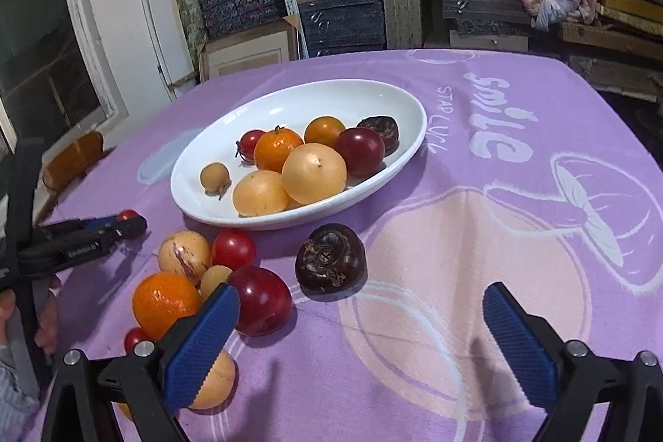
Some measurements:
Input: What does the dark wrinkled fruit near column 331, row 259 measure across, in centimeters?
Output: 4.1 centimeters
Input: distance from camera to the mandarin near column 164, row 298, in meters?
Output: 0.138 meters
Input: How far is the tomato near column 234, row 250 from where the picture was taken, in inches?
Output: 7.2 inches
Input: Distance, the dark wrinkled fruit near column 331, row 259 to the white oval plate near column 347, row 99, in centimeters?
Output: 23.8 centimeters
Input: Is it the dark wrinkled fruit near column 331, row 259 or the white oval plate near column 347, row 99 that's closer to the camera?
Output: the dark wrinkled fruit
